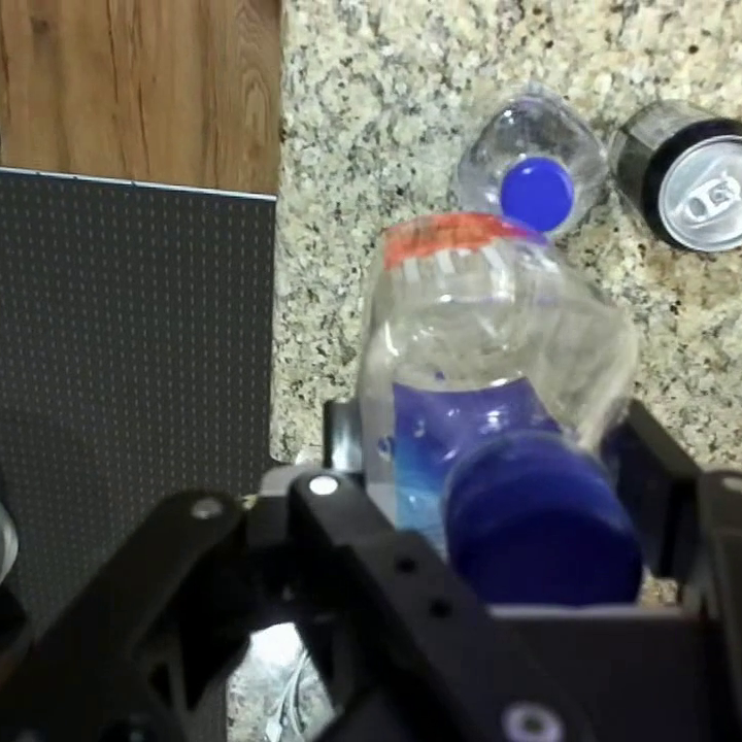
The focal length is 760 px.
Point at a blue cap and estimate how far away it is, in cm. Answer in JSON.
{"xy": [535, 181], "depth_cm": 30.9}
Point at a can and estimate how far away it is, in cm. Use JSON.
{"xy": [696, 166], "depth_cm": 35.4}
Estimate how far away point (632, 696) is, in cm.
8.4
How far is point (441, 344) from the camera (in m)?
0.170
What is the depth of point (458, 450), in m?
0.153
